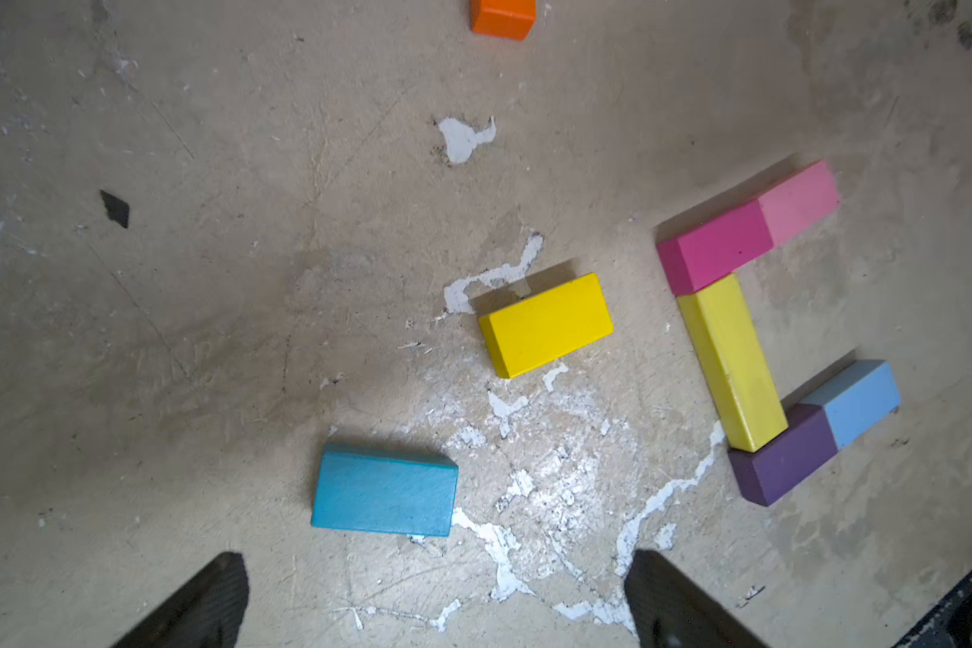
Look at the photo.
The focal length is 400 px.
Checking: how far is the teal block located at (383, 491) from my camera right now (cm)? 16.8 cm
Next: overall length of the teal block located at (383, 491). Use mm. 59 mm
